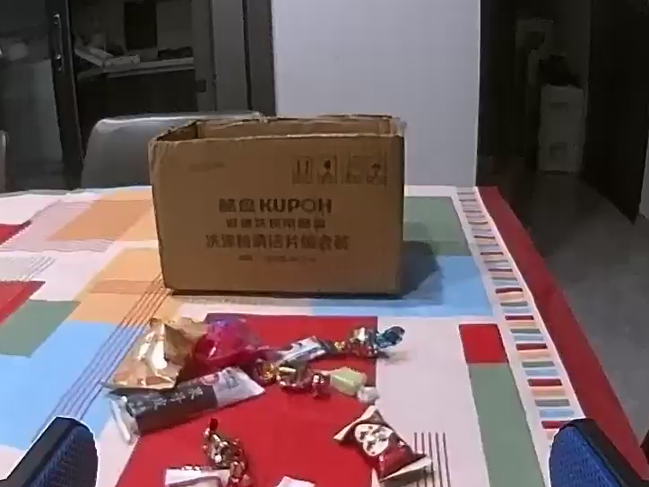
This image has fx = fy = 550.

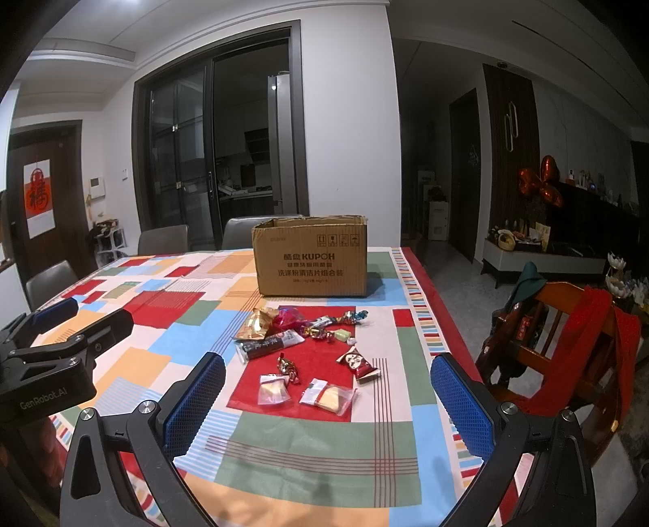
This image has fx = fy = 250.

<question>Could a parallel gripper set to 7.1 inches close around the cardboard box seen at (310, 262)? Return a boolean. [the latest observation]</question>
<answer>False</answer>
